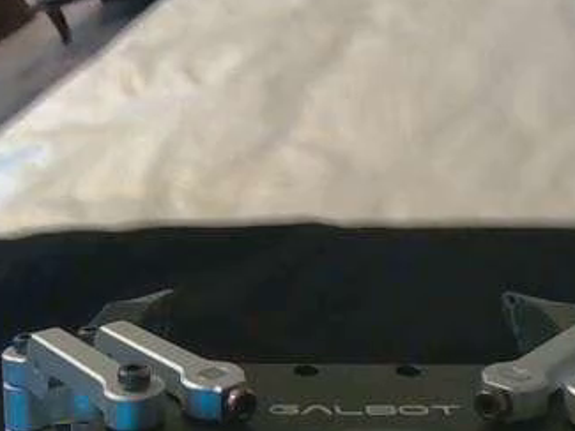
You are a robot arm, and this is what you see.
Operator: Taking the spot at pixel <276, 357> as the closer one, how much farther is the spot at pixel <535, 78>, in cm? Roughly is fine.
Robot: 12 cm, approximately.
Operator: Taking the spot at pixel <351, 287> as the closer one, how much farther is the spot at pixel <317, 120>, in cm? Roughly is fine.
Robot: 18 cm, approximately.
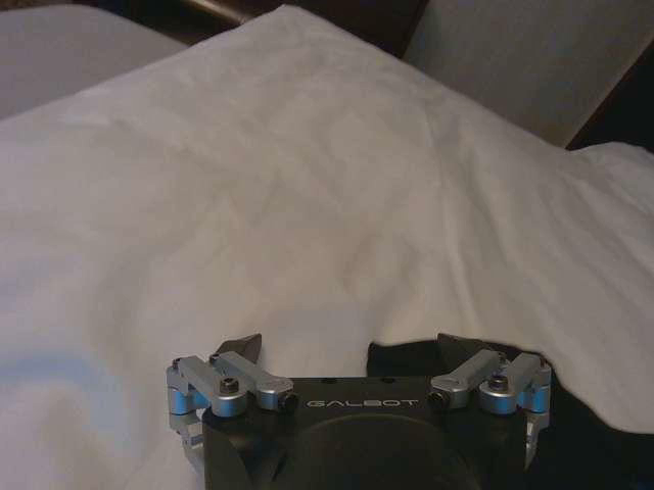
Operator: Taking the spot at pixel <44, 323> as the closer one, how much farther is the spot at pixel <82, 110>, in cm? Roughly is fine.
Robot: 18 cm, approximately.
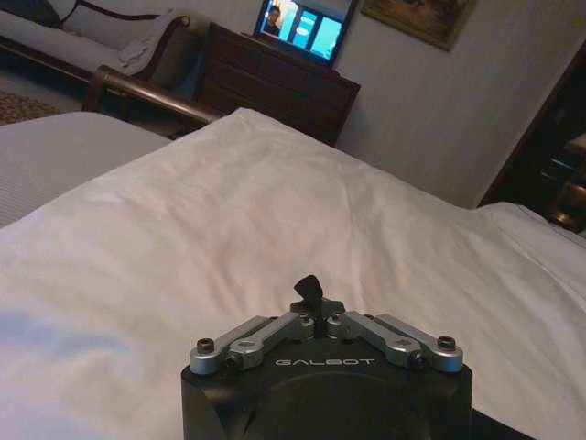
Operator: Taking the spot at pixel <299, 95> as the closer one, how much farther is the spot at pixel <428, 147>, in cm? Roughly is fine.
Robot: 60 cm, approximately.
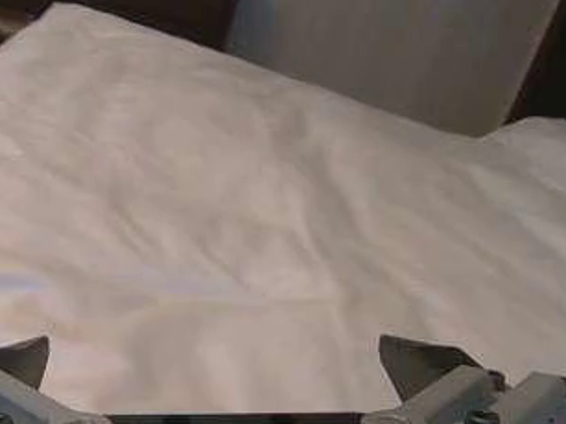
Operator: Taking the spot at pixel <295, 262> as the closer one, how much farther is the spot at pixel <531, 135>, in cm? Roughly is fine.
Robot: 114 cm, approximately.
